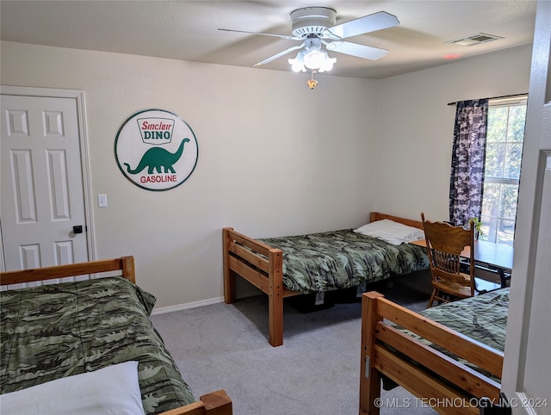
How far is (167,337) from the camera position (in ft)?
9.98

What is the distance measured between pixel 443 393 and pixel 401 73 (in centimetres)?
352

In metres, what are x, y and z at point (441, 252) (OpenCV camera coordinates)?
(1.38, 0.38, 3.03)

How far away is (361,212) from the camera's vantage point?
4.61 metres

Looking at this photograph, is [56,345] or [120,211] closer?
[56,345]

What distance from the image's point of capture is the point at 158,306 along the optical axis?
3516 mm

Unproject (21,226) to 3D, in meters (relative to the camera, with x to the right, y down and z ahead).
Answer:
(-2.05, 0.16, 2.93)

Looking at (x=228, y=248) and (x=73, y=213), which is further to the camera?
(x=228, y=248)

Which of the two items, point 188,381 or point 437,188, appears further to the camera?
point 437,188

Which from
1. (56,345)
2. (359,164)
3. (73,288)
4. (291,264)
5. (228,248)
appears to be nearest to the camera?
(56,345)

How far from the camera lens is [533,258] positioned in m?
0.72

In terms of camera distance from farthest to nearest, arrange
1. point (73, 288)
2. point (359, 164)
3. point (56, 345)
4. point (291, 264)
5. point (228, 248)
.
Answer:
point (359, 164)
point (228, 248)
point (291, 264)
point (73, 288)
point (56, 345)

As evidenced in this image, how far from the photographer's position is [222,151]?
3662 mm

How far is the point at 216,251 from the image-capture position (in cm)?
374

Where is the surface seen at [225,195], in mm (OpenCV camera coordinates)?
(-517, -128, 3719)

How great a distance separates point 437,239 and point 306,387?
156cm

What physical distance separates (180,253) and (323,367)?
5.73 ft

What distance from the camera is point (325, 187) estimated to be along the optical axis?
4312 millimetres

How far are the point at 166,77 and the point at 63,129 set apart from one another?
1.00 metres

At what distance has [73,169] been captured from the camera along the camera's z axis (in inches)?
121

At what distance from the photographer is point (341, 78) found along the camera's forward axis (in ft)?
13.9

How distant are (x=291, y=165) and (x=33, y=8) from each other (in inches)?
103

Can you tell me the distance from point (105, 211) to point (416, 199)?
3.22 meters
